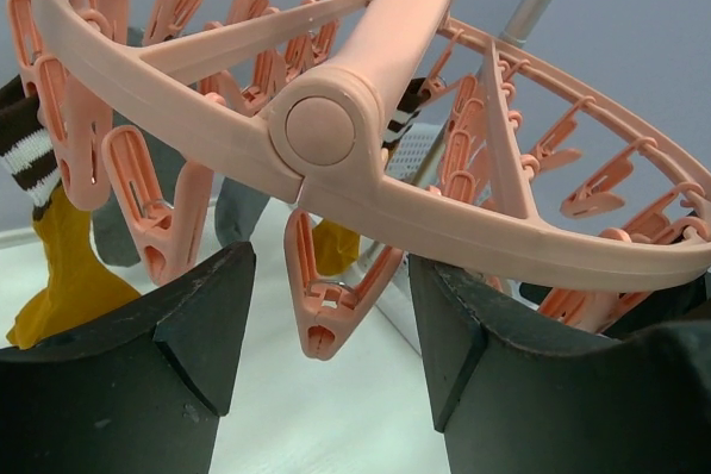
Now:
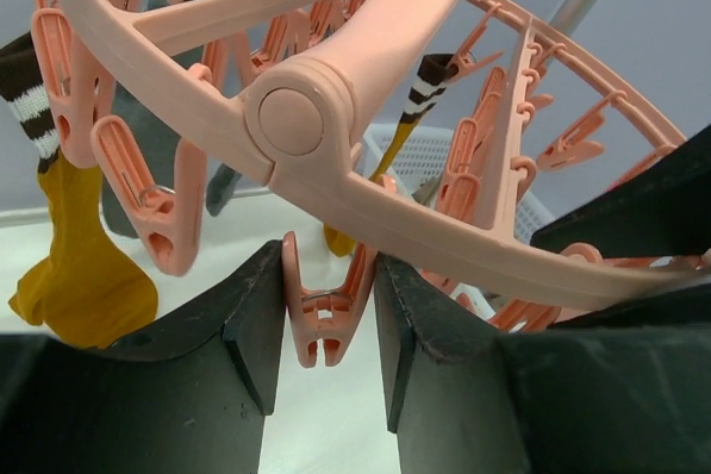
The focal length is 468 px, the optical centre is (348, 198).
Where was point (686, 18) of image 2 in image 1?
[651, 14]
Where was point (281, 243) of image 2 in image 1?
moved
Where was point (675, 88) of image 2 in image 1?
[644, 82]
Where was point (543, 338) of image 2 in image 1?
on the gripper
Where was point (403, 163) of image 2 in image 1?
hidden
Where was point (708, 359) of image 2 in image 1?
on the gripper
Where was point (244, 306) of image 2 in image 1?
on the gripper
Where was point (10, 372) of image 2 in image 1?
on the gripper
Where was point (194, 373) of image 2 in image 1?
on the gripper
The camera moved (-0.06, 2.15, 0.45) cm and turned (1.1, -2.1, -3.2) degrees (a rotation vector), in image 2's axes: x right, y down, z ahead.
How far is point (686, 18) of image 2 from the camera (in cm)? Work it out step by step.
Same point in image 1: (651, 14)
Lens distortion: small
Without the rotation = (651, 14) rotated by (-1.1, 2.1, 3.2) degrees = (684, 38)
Shift in y = 38 − 18 = 20 px
Pixels from centre = 38 − 198 = -160 px
Depth = (focal length × move down − pixels from centre × move ahead) ÷ shift = (468 × 2.15 − (-160) × 0.45) ÷ 20 = (1006.2 − (-72)) ÷ 20 = 1078.2 ÷ 20 = 53.9 cm
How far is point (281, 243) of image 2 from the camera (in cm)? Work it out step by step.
Same point in image 1: it moved, so can't triangulate
Depth by eye ≈ 14.2 cm
